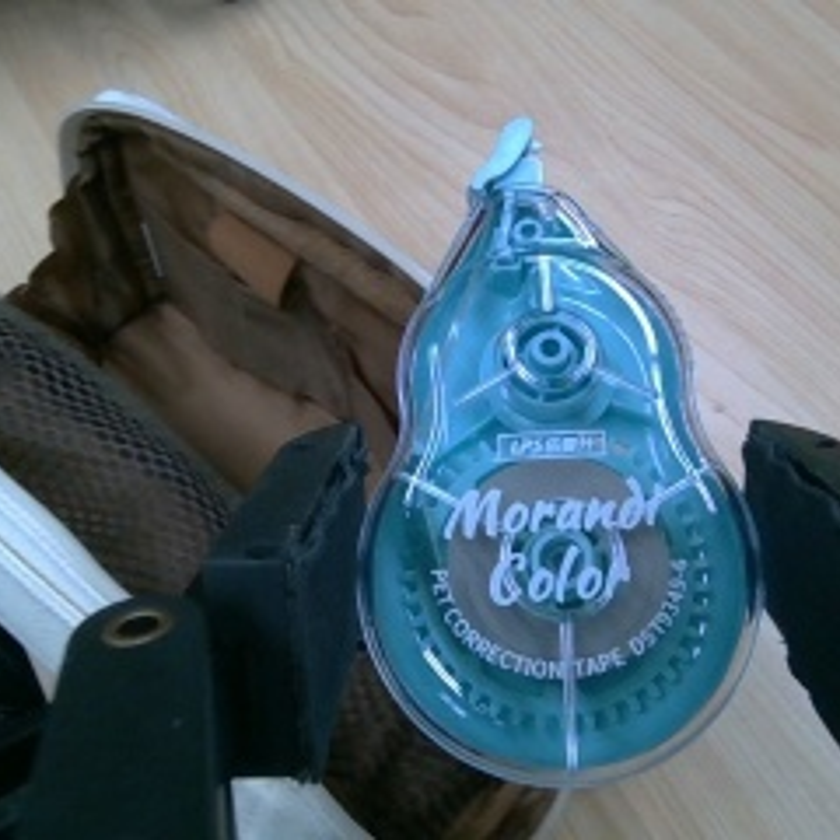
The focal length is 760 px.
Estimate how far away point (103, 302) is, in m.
0.259
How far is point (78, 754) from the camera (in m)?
0.052
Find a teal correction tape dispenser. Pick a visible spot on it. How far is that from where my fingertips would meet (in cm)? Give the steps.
Where the fingertips would meet: pixel (549, 463), depth ~ 11.2 cm
Teal correction tape dispenser: pixel (558, 561), depth ~ 8.3 cm
Ahead = object depth - fingertip depth = 8.3 - 11.2 = -2.9 cm
Right of the fingertips ~ -0.1 cm
Down from the fingertips ~ 0.9 cm
Straight-line distance = sqrt(ahead**2 + right**2 + down**2) = sqrt((-2.9)**2 + (-0.1)**2 + 0.9**2) = 3.0 cm
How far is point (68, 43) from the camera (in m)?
0.344
